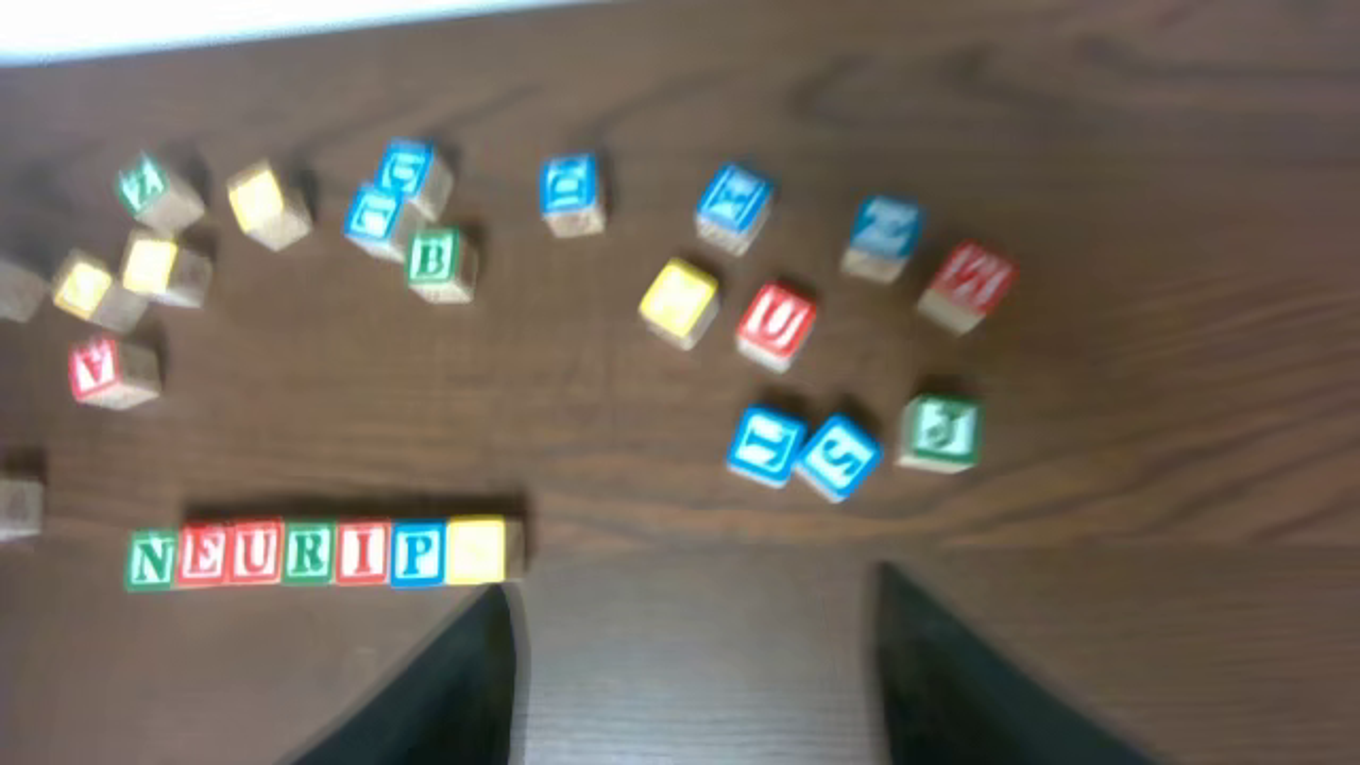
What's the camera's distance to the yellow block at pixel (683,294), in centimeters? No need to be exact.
36 cm.
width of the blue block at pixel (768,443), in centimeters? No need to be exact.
3 cm.
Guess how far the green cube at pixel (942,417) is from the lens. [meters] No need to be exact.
0.33 m.
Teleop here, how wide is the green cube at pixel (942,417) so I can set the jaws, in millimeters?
34 mm.
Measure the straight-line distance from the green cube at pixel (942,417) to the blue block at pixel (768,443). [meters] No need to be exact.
0.08 m.
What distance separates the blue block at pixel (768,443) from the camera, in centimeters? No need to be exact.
34 cm.
